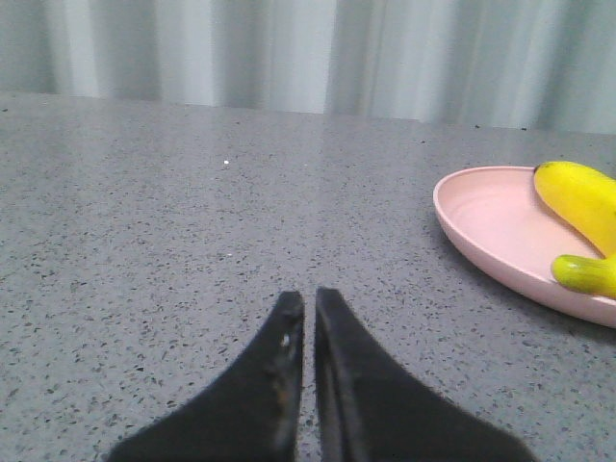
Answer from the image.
### Work out how far the gripper fingertips are from the plate seen at (486, 226). Report lengths in inches. Tell me briefly.
About 10.4 inches from the plate seen at (486, 226).

